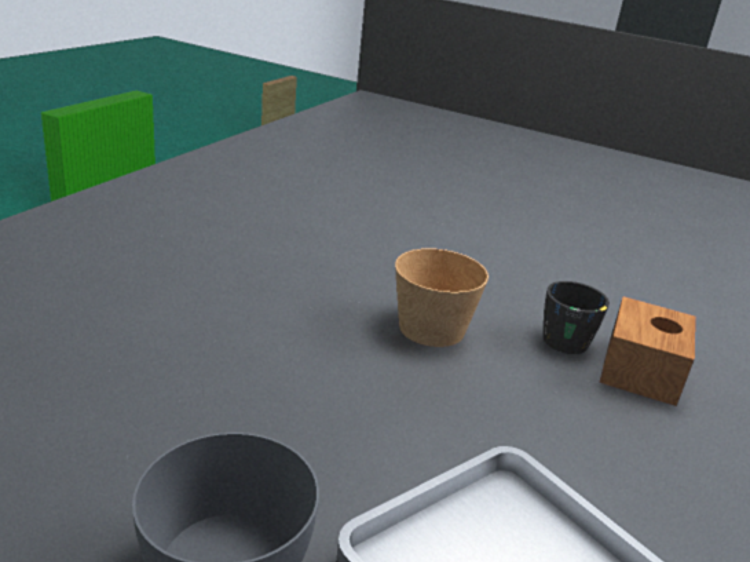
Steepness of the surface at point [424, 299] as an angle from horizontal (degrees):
81
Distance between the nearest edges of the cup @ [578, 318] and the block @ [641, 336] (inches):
0.5
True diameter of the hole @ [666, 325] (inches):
1.3
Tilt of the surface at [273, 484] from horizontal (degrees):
78
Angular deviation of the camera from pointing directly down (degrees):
62
